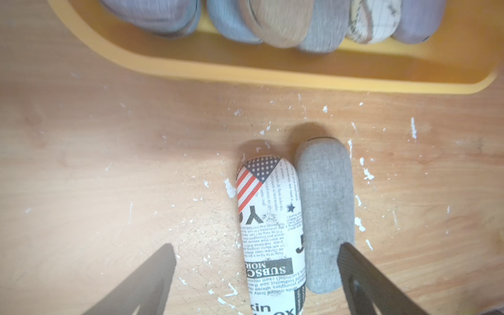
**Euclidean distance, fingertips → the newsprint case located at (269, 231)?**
6.9cm

